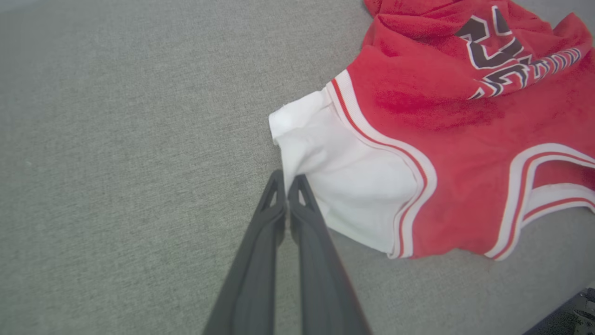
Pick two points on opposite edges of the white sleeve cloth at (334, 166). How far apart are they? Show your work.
True span ≈ 11.5 cm
Endpoints: (275, 111), (393, 221)
Span in pixels = √((393 - 275)² + (221 - 111)²) = 161 px
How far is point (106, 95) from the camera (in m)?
0.19
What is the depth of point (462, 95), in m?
0.17
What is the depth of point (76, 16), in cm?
23.9
